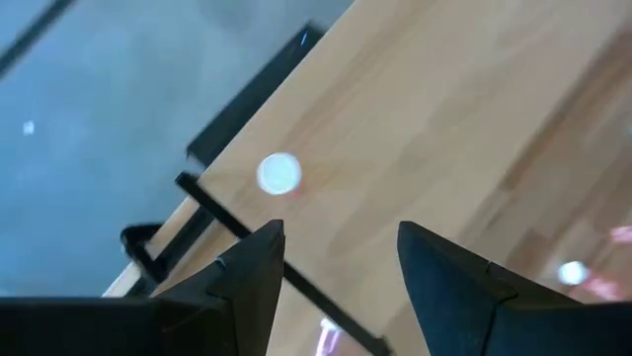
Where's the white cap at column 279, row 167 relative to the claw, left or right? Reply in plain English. To grasp the white cap at column 279, row 167, the jaws have to slide left.
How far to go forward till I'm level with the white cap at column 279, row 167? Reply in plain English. For the fingertips to be even with the white cap at column 279, row 167, the arm must advance 10.2 cm.
